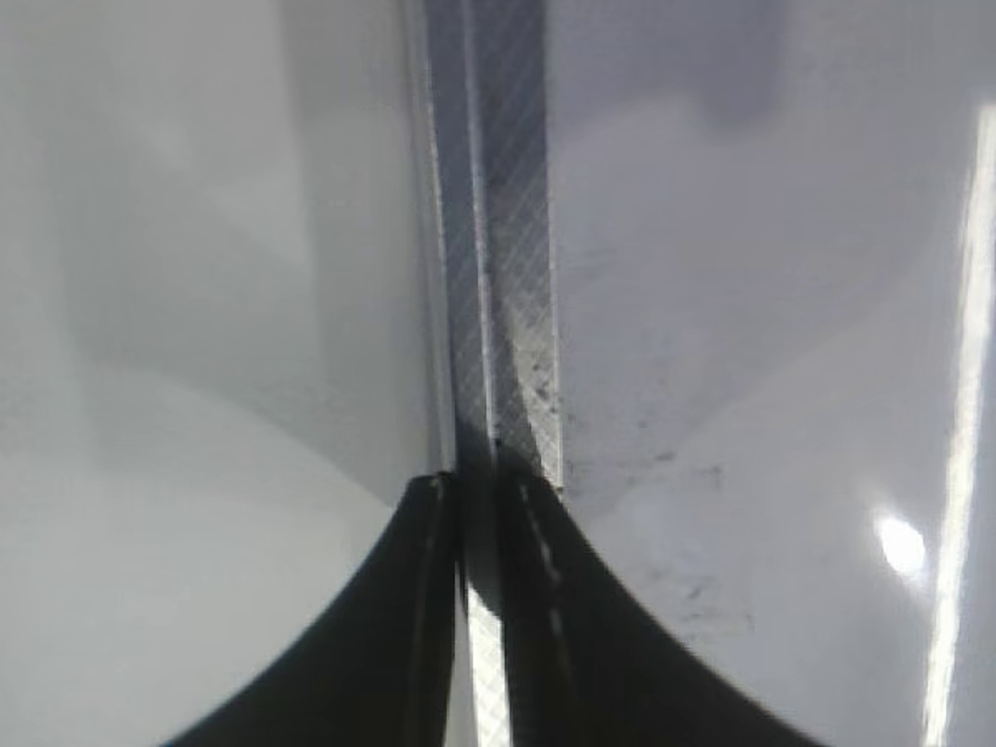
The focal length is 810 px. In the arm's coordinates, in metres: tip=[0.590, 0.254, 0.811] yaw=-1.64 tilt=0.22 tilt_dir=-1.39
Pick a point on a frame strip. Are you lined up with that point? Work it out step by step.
Frame strip: at (498, 201)
Spot straight below the gripper: (474, 521)
Offset right in the image ≈ 0.003 m
Offset up in the image ≈ 0.049 m
Image right, in the arm's axes = (cos(yaw), sin(yaw)) = (cos(-1.64), sin(-1.64)) = (-0.069, -0.998)
Image up, in the arm's axes = (-sin(yaw), cos(yaw)) = (0.998, -0.069)
Move = offset right × image right + offset up × image up = 0.003 × (-0.069, -0.998) + 0.049 × (0.998, -0.069) = (0.049, -0.006) m
New position = tip + move = (0.590, 0.254) + (0.049, -0.006) = (0.639, 0.248) m
Length of the move = √(0.049² + (-0.006)²) = 0.049 m
Lined up (within 0.02 m)? 0.049 ≥ 0.02, so no
